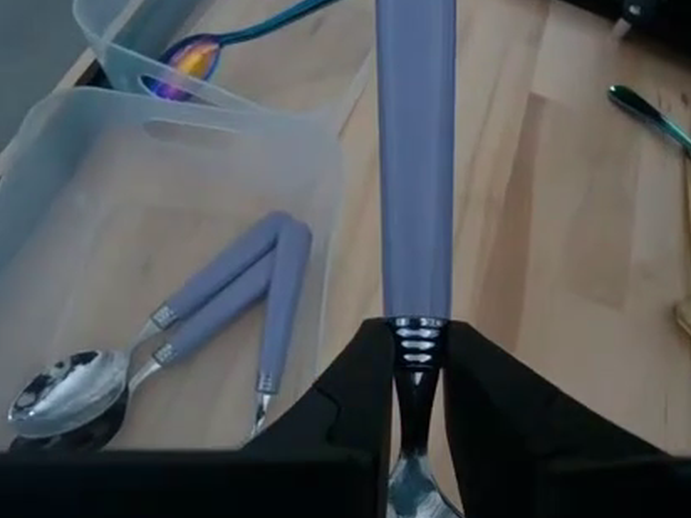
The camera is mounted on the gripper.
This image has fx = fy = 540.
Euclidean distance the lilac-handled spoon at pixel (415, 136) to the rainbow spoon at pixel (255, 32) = 28.6 cm
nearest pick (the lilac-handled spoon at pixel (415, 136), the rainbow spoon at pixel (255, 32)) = the lilac-handled spoon
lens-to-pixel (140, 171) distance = 32.1 cm
